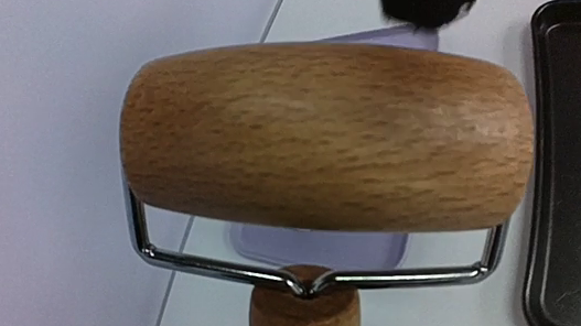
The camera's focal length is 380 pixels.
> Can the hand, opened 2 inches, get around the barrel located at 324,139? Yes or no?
yes
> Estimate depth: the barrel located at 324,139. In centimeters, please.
4.7
